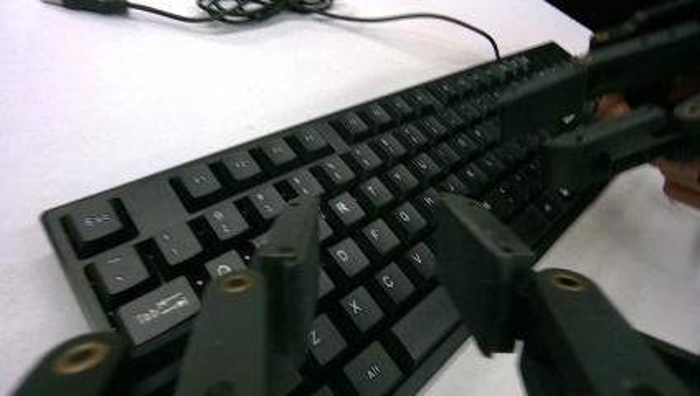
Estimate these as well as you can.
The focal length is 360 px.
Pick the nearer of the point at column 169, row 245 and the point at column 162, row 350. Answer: the point at column 162, row 350
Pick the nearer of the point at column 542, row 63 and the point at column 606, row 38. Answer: the point at column 606, row 38
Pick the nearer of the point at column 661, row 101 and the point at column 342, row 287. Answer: the point at column 342, row 287
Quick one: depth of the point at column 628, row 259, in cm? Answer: 22.5 cm
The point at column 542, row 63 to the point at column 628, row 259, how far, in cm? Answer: 18.7 cm
